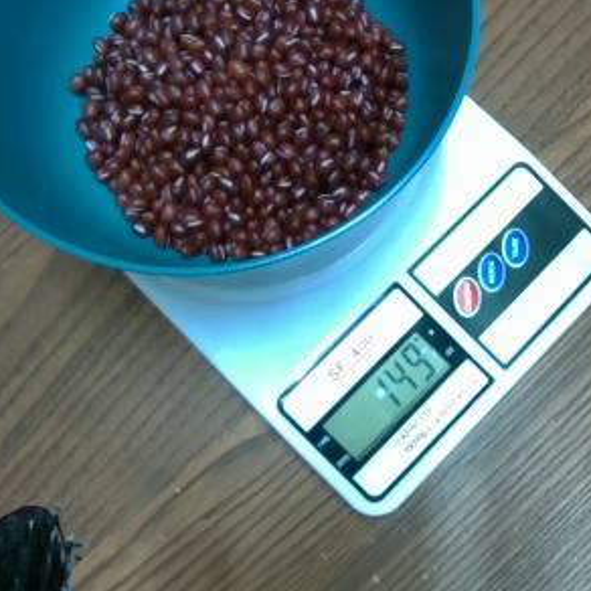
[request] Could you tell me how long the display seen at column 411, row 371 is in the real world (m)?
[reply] approx. 0.051 m
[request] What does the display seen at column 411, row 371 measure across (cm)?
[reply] approx. 2.0 cm
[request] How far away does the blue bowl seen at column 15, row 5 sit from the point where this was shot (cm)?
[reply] approx. 22.5 cm
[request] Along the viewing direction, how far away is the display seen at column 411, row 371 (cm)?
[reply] approx. 26.0 cm
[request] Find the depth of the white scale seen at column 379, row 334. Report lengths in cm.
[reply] approx. 25.9 cm
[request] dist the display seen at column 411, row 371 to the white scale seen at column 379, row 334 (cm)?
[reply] approx. 1.9 cm
